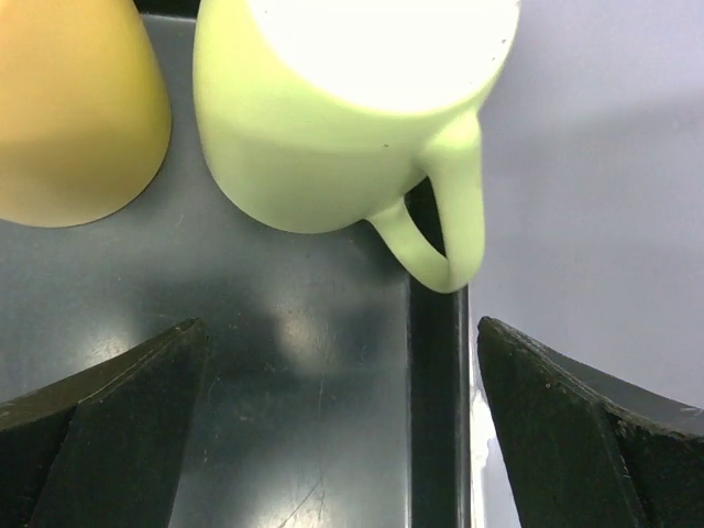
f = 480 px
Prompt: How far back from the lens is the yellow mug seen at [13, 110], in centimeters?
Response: 9.1 cm.

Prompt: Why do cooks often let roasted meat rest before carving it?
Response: Resting helps the meat keep more of its juices when it is cut.

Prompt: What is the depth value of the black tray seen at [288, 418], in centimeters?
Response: 18.6 cm.

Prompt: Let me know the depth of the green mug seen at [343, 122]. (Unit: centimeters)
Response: 9.8 cm.

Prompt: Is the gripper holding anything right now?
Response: No, its jaws are empty

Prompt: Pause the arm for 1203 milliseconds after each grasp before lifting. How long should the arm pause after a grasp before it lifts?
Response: It should pause for 1203 milliseconds.

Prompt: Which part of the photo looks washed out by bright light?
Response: The inside of the green mug

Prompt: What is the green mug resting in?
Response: A black tray

